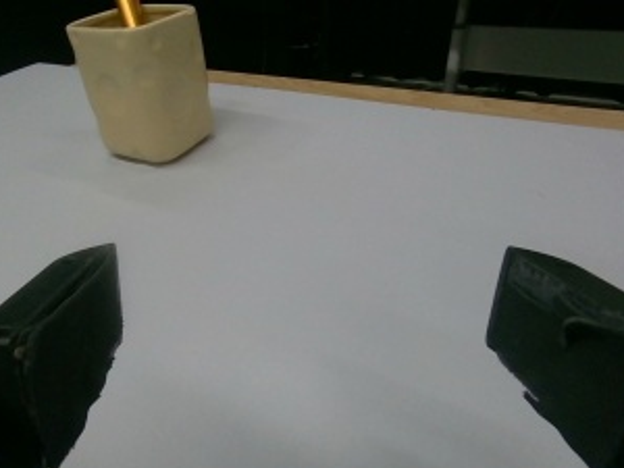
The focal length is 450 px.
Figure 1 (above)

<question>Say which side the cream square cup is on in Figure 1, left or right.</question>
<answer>left</answer>
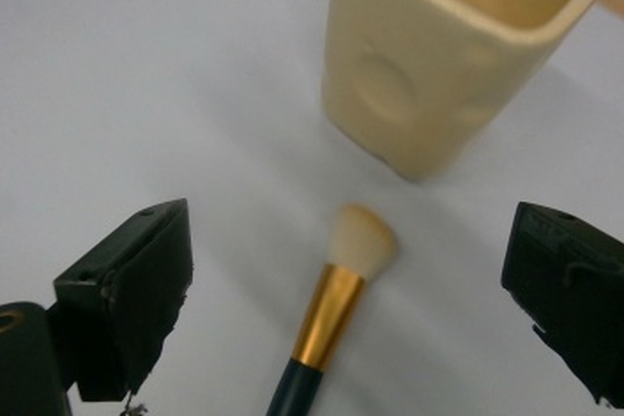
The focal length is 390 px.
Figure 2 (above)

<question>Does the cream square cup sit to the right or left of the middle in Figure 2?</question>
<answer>right</answer>
